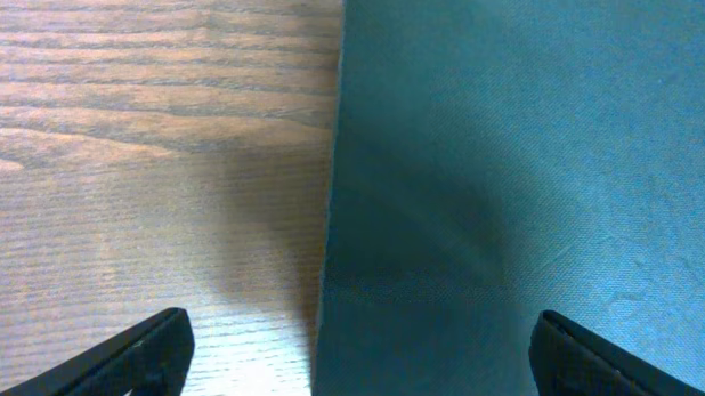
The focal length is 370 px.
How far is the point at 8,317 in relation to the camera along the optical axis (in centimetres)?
17.1

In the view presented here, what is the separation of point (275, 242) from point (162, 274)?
0.06m

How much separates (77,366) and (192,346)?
0.04 metres

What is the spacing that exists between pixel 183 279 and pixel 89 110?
9.9 centimetres

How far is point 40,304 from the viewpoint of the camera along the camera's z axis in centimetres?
17.3

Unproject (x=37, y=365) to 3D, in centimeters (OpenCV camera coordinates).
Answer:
(-14.3, 7.6, 16.9)

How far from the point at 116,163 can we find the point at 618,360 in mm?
210

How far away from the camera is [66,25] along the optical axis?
0.19 metres

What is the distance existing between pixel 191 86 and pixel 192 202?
0.06 metres

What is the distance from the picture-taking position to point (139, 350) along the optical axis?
76 millimetres

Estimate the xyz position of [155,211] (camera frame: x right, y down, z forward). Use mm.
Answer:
(-97, 7, 184)

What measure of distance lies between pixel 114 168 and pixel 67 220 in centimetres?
3.3

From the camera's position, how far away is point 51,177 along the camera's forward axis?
182 millimetres

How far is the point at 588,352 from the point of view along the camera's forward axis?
0.07 m

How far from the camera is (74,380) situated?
6.1 centimetres

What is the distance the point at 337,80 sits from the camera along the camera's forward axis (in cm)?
20.3

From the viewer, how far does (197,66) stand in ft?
0.65

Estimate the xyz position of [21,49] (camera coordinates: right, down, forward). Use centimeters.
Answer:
(-16.9, -7.5, 19.0)
